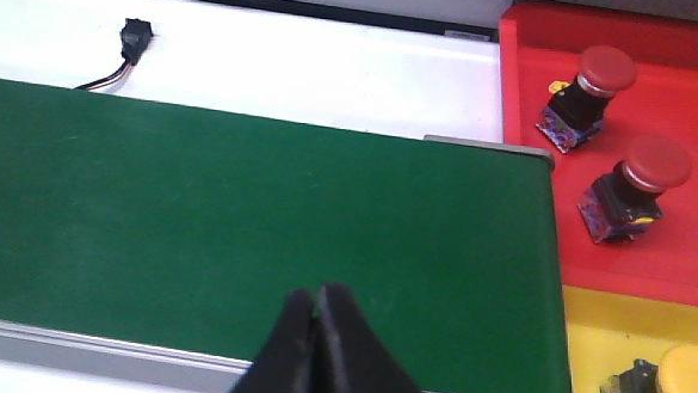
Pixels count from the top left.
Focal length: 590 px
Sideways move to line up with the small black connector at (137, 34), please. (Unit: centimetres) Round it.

15 cm left.

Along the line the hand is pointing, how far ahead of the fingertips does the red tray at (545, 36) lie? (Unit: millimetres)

~402 mm.

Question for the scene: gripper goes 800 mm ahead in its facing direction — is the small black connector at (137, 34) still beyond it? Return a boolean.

False

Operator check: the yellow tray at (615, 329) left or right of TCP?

Right.

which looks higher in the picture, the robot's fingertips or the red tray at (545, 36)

The red tray at (545, 36).

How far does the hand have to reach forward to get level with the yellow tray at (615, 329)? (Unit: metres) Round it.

~0.21 m.

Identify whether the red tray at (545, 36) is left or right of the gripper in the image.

Right.

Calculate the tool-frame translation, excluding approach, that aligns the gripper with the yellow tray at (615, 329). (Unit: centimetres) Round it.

18 cm right; 15 cm down.

